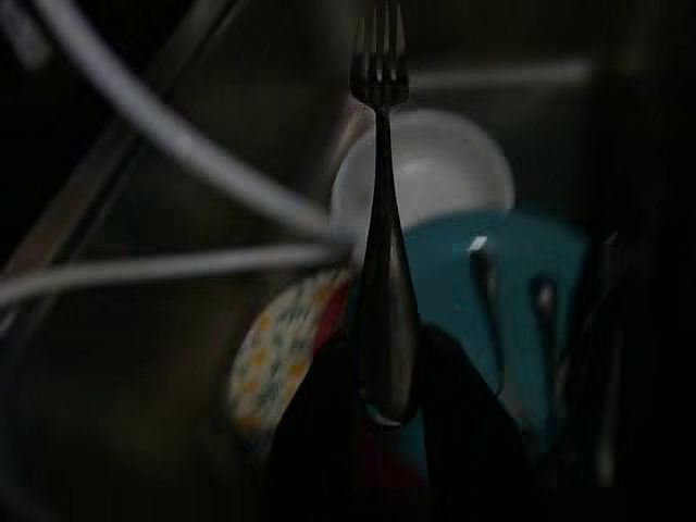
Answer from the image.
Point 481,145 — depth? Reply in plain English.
The z-distance from the camera to point 481,145 is 393mm.
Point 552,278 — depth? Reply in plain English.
The z-distance from the camera to point 552,278 is 295mm.
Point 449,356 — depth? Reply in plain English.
The z-distance from the camera to point 449,356 is 92mm.
